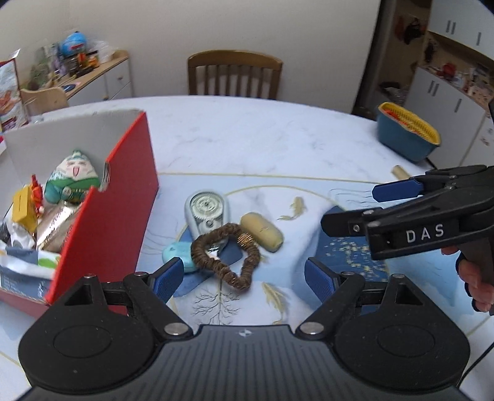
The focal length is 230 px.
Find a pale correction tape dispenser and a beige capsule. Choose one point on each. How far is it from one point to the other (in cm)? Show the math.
Pale correction tape dispenser: pixel (207, 212), depth ≈ 25.1 cm
Beige capsule: pixel (262, 236), depth ≈ 23.5 cm
Gap across the image ≈ 6.4 cm
Depth gap = 25.1 − 23.5 = 1.6 cm
Distance = √(gap across the image² + depth gap²) = √(6.4² + 1.6²) = 6.6 cm
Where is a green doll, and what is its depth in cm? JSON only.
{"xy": [72, 179], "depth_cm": 21.5}
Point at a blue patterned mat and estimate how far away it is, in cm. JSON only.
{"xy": [339, 246], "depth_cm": 25.1}
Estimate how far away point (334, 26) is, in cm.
83.9
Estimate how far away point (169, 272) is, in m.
0.118
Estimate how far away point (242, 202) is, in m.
0.286
